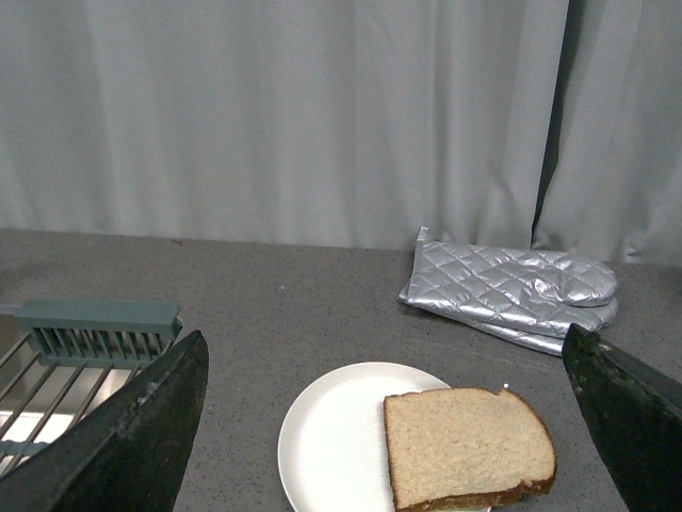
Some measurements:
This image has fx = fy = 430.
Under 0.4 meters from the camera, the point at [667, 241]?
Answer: nope
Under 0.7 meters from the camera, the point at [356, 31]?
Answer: yep
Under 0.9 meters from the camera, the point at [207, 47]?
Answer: yep
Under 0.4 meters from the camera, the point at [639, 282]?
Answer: nope
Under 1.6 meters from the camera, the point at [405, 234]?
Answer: yep
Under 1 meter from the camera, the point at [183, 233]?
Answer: yep
